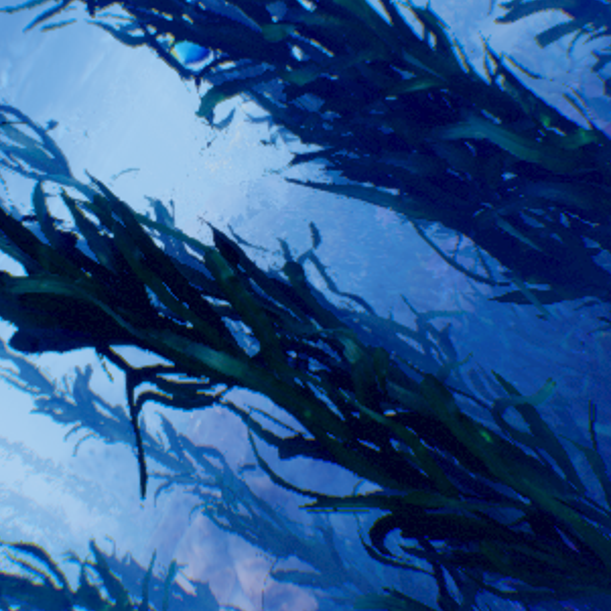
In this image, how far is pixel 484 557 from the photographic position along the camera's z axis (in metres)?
2.98

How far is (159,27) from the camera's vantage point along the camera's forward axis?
3.68 metres

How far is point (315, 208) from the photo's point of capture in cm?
1874

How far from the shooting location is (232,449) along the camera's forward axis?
1629 cm

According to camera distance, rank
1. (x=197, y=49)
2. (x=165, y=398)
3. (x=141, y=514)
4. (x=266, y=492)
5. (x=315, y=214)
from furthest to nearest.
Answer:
(x=141, y=514) → (x=315, y=214) → (x=266, y=492) → (x=197, y=49) → (x=165, y=398)

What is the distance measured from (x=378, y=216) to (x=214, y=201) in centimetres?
1733

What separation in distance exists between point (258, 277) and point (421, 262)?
11.1 m

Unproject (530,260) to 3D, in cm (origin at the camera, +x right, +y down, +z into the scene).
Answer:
(136, -32, 434)

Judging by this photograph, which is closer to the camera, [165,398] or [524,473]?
[165,398]

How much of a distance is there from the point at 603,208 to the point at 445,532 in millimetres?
2028

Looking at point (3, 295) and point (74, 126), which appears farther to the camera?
point (74, 126)

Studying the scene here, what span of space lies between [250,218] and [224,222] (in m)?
11.1

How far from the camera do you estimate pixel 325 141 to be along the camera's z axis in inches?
156

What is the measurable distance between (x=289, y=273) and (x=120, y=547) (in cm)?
2294

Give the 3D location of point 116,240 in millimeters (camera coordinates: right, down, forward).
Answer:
(-747, -259, 2449)

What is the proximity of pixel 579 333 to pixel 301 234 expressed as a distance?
456 inches

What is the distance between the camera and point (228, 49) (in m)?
3.93

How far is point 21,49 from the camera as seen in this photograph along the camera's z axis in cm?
2032

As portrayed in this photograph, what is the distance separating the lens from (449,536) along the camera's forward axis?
3.09 m

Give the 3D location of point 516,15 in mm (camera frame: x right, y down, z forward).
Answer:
(1626, -2308, 5150)

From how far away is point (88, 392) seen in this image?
8877 millimetres

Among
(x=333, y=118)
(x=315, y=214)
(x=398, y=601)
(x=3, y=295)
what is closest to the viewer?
(x=3, y=295)
